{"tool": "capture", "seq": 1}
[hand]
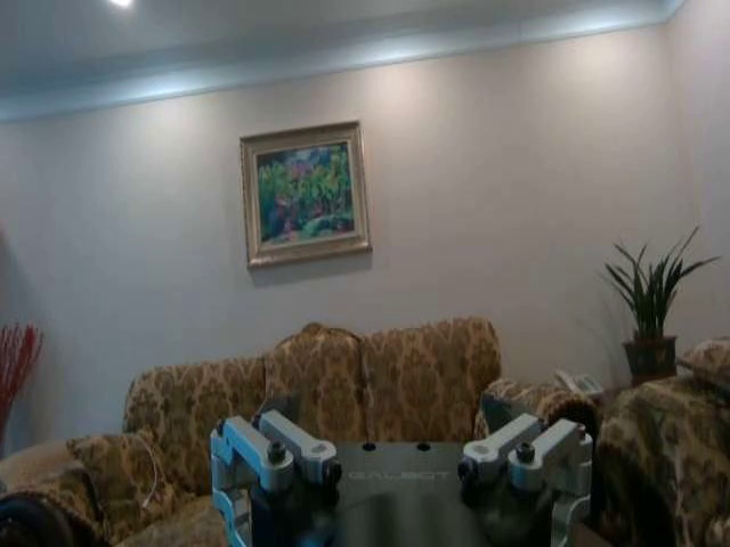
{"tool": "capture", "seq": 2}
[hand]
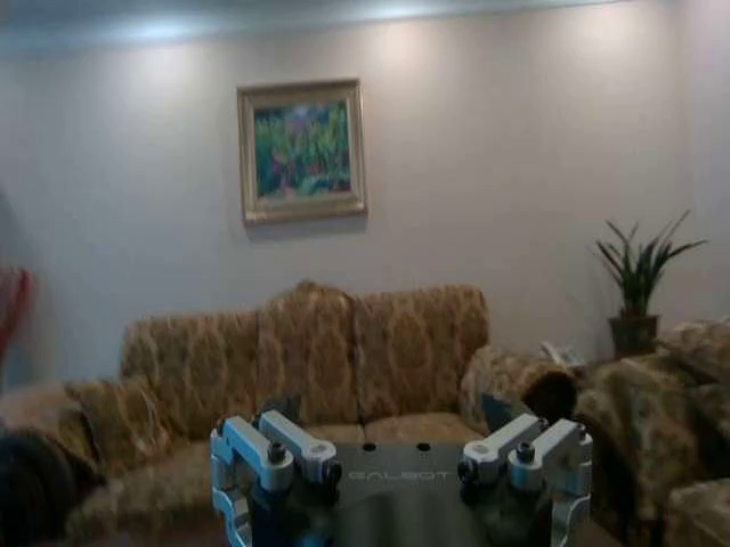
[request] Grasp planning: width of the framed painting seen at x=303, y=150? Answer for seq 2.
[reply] 77 centimeters.
